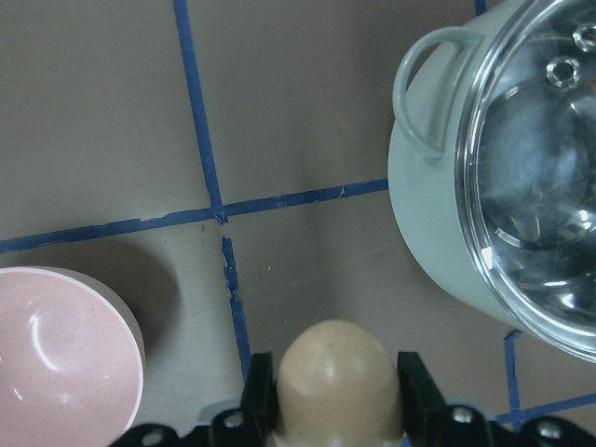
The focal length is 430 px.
- What's the camera's distance to the loop handle at x=424, y=93?
[1] 0.275 metres
[2] 1.208 metres
[3] 0.576 metres
- [1] 0.275 metres
- Can you tell me which is farther away, the spot at x=211, y=116 or the spot at x=445, y=240?
[1] the spot at x=445, y=240
[2] the spot at x=211, y=116
- [2] the spot at x=211, y=116
- Depth check: is the spot at x=295, y=296 in front of the spot at x=298, y=361 from the camera's point of view?
[1] No
[2] Yes
- [1] No
- Not the pixel distance, the real one: how far is the loop handle at x=424, y=93 from the spot at x=298, y=361?
[1] 0.352 metres
[2] 0.109 metres
[3] 0.196 metres
- [3] 0.196 metres
- Depth of the spot at x=80, y=311 from the viewer?
[1] 0.612 metres
[2] 0.340 metres
[3] 0.189 metres
- [2] 0.340 metres
